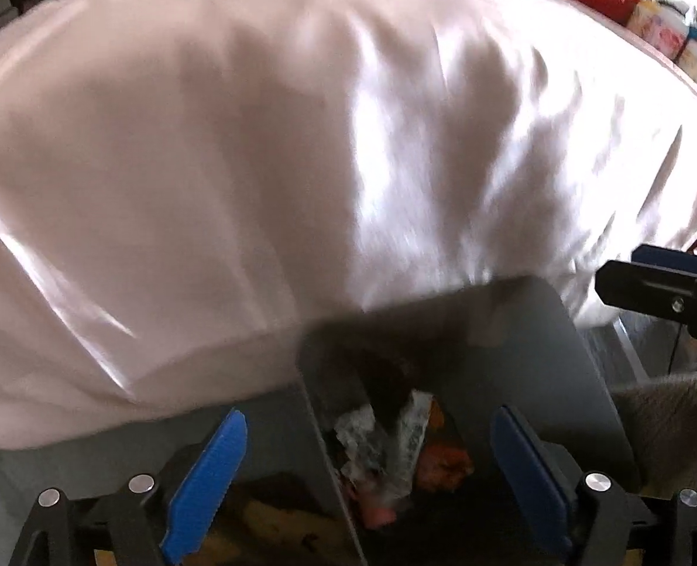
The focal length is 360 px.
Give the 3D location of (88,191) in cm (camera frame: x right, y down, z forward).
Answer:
(-10.0, -3.7, 10.9)

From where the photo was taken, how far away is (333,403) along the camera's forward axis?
0.594ft

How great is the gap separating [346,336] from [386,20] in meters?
0.16

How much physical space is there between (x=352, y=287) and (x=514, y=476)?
0.465 ft

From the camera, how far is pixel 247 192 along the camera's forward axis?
0.14 metres

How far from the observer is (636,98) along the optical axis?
0.453ft

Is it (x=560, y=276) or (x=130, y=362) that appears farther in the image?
(x=560, y=276)

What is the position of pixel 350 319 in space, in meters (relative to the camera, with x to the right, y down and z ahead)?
(0.001, 0.021, 0.208)

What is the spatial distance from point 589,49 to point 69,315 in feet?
0.93

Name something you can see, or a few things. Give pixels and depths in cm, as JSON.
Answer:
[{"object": "patterned rug", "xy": [277, 522], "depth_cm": 27.8}, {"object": "dark grey bin", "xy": [564, 381], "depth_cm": 19.6}]

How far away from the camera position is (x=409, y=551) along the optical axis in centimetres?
14.1

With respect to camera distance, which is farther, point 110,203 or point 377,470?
point 377,470

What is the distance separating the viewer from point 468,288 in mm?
230

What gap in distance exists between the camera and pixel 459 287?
0.788 ft

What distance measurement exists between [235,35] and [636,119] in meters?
0.21

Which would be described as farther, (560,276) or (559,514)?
(560,276)

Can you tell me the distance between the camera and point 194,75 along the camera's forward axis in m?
0.10

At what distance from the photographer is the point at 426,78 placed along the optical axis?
0.12 meters
